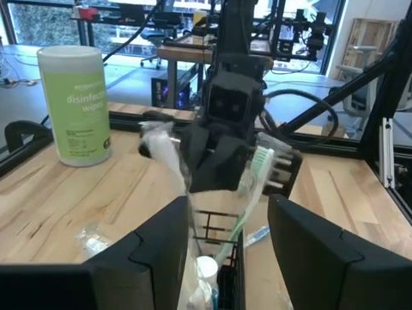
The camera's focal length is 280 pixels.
1. Distance of the green-headed brush at [260, 164] from the gripper fingertips? Answer in cm. Roughly is fine.
Around 13 cm.
